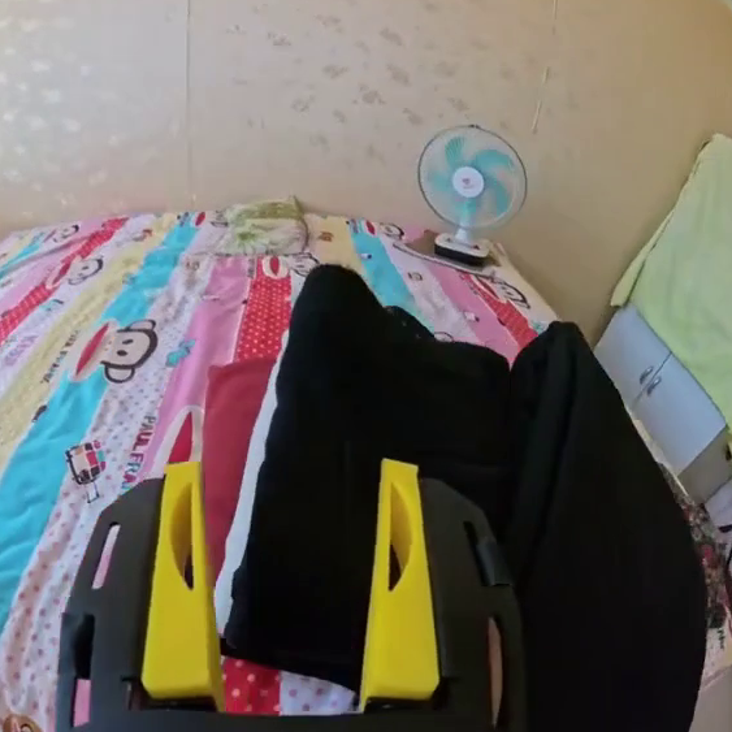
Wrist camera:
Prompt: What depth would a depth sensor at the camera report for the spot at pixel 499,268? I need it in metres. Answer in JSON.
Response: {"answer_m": 1.80}

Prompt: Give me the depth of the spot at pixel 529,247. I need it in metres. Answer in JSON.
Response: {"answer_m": 2.07}

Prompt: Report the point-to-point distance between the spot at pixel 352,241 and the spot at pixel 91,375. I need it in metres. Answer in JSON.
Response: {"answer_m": 1.27}

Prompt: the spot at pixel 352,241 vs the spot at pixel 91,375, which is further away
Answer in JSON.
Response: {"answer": "spot at pixel 352,241"}

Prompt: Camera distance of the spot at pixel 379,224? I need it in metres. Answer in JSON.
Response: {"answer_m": 1.94}

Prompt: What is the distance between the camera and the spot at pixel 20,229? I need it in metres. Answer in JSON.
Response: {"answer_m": 1.54}

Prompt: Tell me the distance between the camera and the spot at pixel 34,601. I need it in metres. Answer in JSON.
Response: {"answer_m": 0.29}

